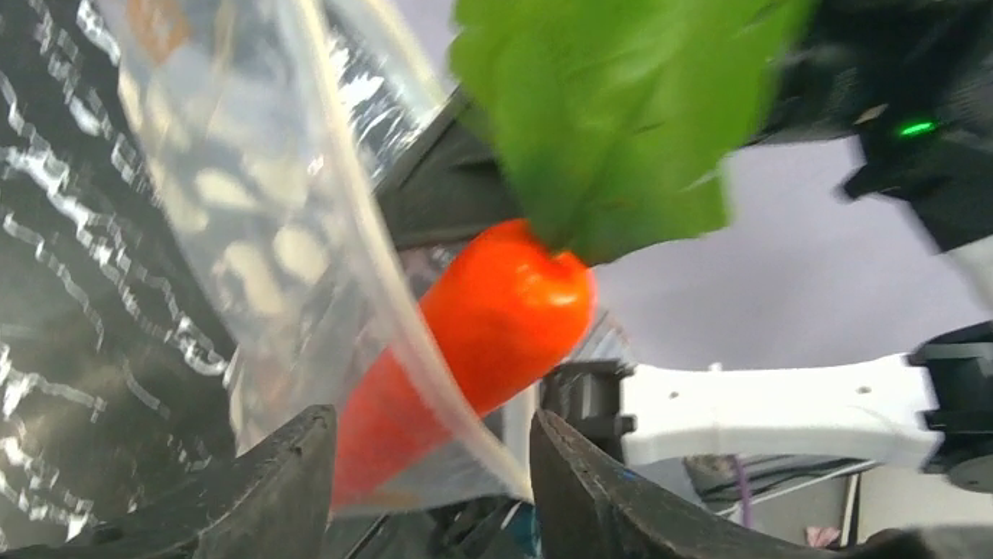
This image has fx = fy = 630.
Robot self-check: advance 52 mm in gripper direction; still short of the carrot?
No.

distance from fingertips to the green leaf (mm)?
85 mm.

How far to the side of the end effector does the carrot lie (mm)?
Right: 21 mm.

